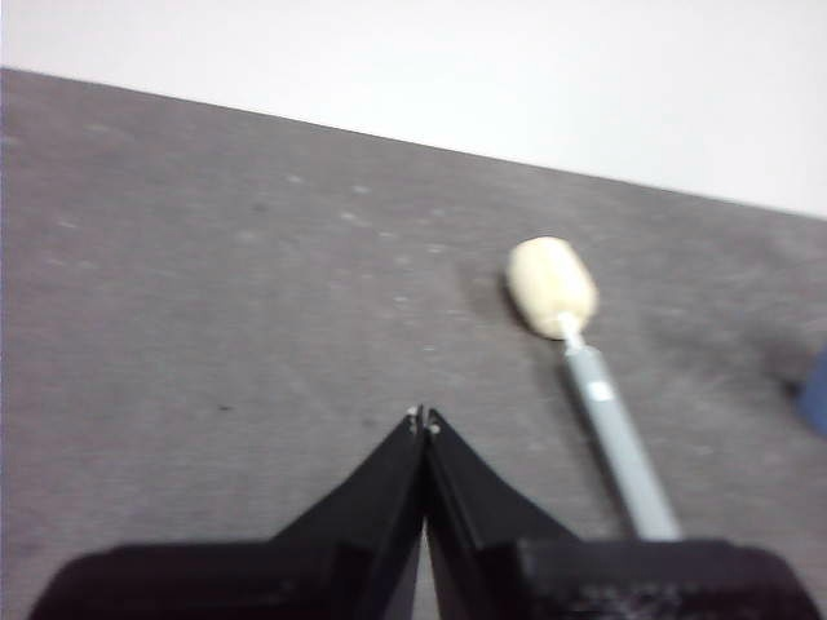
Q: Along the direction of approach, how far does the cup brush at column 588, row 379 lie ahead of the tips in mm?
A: 211 millimetres
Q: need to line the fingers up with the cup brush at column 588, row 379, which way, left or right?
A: right
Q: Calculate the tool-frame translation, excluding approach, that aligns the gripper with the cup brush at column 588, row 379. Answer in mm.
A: 102 millimetres to the right, 95 millimetres down
